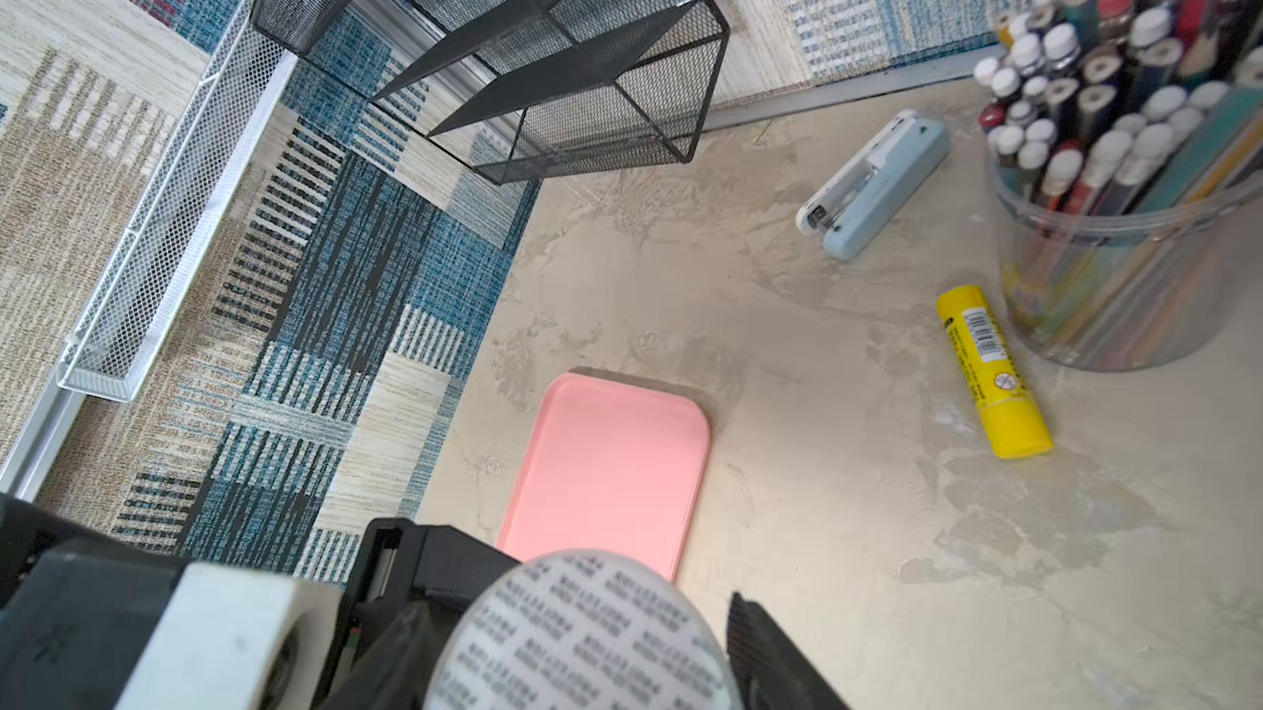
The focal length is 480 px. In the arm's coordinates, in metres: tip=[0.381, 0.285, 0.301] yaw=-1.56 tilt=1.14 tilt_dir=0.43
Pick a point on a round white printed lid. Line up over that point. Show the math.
Round white printed lid: pixel (579, 687)
Going straight down, the gripper lands at: (584, 636)
Offset right in the image ≈ 0.017 m
Offset up in the image ≈ -0.007 m
Image right, in the arm's axes = (cos(yaw), sin(yaw)) = (cos(-1.56), sin(-1.56)) = (0.011, -1.000)
Image up, in the arm's axes = (-sin(yaw), cos(yaw)) = (1.000, 0.011)
Move = offset right * image right + offset up * image up = 0.017 * (0.011, -1.000) + (-0.007) * (1.000, 0.011) = (-0.007, -0.017) m
Goal = tip + move = (0.381, 0.285) + (-0.007, -0.017) = (0.374, 0.268) m
Distance to move = sqrt((-0.007)^2 + (-0.017)^2) = 0.018 m
Lined up already (within 0.02 m)? 0.018 < 0.02, so yes
